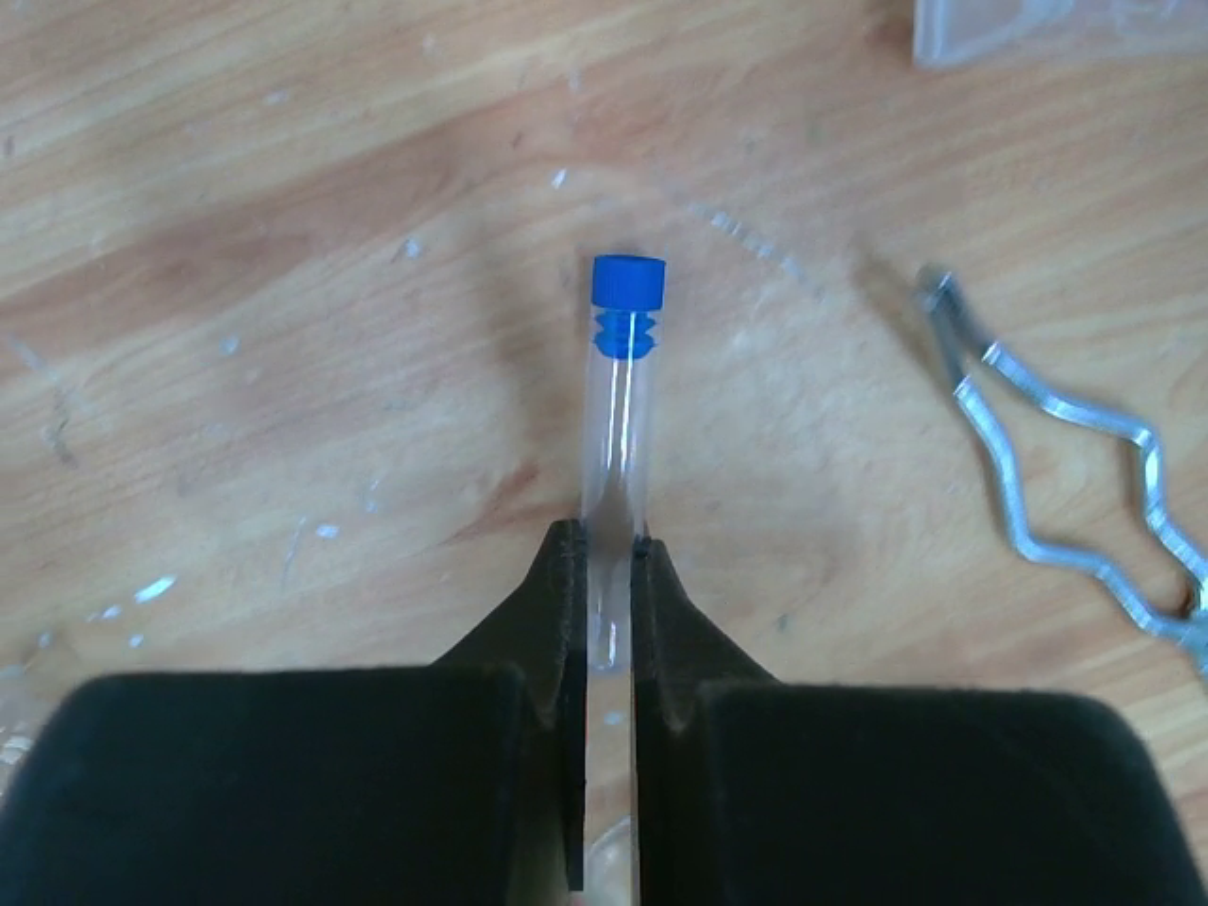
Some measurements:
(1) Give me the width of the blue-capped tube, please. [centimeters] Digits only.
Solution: 1.3
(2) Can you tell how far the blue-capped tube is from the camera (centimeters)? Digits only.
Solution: 12.8
